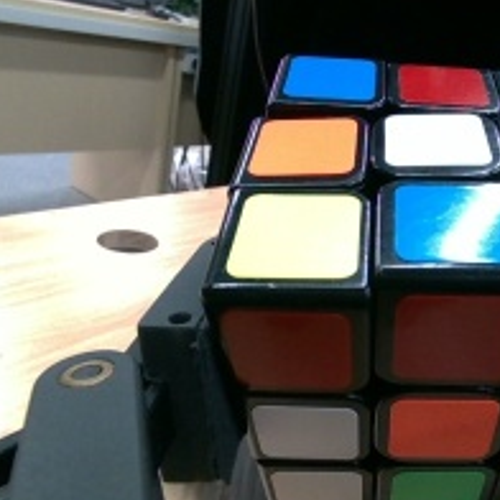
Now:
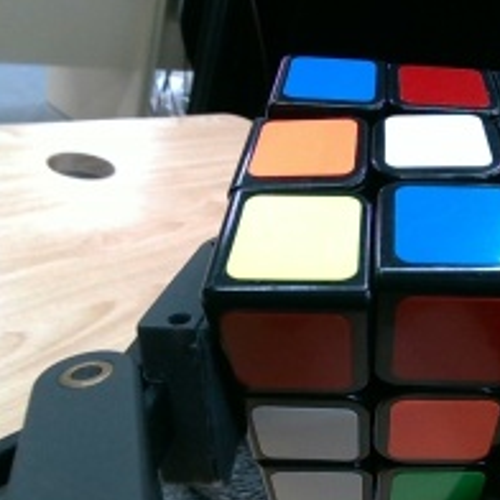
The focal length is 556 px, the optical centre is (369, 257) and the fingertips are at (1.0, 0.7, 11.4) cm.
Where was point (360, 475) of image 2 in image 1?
[483, 473]
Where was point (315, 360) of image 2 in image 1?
[424, 353]
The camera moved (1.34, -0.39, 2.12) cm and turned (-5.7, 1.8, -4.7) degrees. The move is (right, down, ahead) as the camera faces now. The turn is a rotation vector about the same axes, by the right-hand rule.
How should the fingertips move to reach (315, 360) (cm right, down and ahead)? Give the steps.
In image 1: (424, 353)
Lens distortion: small
With the camera's turn undone = (424, 353) rotated by (5.7, -1.8, 4.7) degrees = (400, 300)
Parallax in x = 400 - 315 = 85 px
Pixels from centre = 400 - 369 = 31 px
Depth = (focal length * move right - pixels from centre * move ahead) / parallax = (556 * 1.34 - 31 * 2.12) / 85 = (745.04 - 65.72) / 85 = 679.32 / 85 = 8.0 cm
Right of the camera = (x - centre x) * depth / focal length = (315 - 369) * 8.0 / 556 = -0.8 cm
Down from the camera = (y - centre y) * depth / focal length = (360 - 257) * 8.0 / 556 = 1.5 cm
From the fingertips = (right, down, depth) - fingertips = (-0.8, 1.5, 8.0) - (1.0, 0.7, 11.4) = (-1.8, 0.8, -3.4) cm
If I closed now, would that point be between the fingertips? maybe
